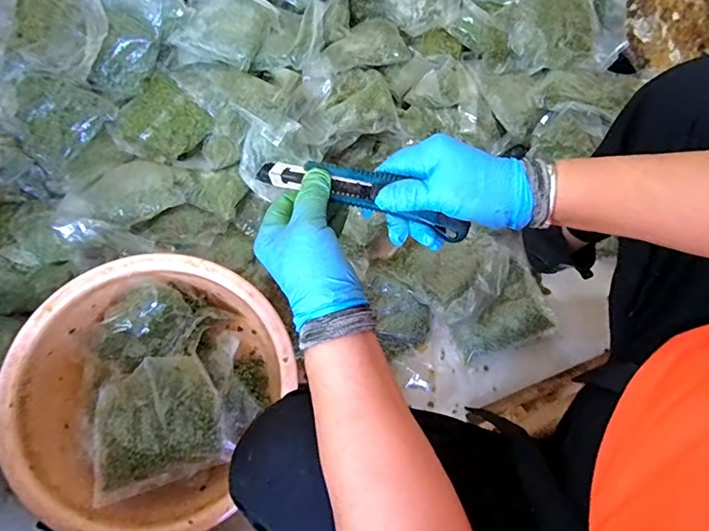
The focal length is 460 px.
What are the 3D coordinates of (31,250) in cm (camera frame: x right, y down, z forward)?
(-56.6, -2.9, 84.3)

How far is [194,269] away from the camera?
0.691 metres

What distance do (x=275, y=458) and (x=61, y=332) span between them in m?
0.510

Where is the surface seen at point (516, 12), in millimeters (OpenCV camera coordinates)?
(300, -470, 806)

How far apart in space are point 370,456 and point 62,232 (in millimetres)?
700

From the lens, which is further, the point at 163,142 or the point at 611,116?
the point at 163,142

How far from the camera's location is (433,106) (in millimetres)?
800

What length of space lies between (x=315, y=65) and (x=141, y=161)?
14.32 inches

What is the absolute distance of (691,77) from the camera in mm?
426

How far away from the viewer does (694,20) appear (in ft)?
2.320

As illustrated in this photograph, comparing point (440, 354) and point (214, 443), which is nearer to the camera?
point (214, 443)

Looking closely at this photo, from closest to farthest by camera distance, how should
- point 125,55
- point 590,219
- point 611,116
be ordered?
1. point 590,219
2. point 611,116
3. point 125,55

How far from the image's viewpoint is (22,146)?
2.808 feet

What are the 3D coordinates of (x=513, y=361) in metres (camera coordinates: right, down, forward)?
(0.284, 0.170, 0.808)

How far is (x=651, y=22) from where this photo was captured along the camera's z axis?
78.5cm

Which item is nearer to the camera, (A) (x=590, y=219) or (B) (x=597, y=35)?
(A) (x=590, y=219)

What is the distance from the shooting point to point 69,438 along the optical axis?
718 millimetres

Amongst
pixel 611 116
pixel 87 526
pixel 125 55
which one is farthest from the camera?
pixel 125 55

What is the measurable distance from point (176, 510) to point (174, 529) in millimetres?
40

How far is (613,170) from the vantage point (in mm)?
313

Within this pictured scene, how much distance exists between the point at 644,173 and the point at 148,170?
31.13 inches

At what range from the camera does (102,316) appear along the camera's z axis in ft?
2.408

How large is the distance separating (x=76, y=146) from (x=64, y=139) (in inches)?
0.94
